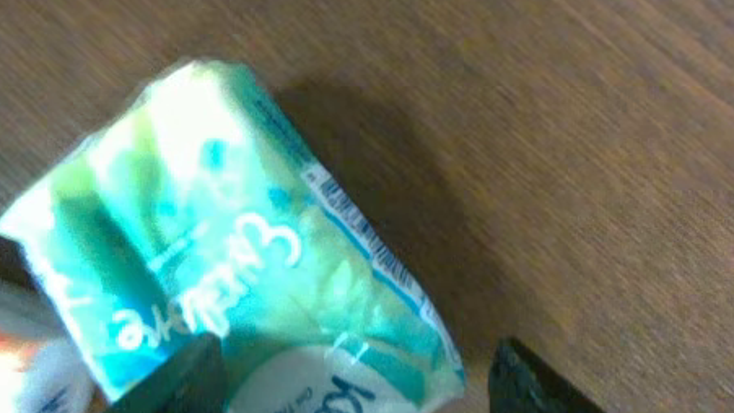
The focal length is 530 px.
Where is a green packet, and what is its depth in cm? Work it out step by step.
Location: (191, 230)
Opposite edges: (107, 395), (352, 202)
Size in pixels = √((352 − 107)² + (395 − 202)²) = 312 px
Actual size ≈ 5.3 cm
Distance from the camera = focal length × actual size ÷ size in pixels = 530 × 5.3 ÷ 312 = 9.0 cm
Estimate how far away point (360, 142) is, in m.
0.120
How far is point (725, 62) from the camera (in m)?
0.119
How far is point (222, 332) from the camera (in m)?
0.089
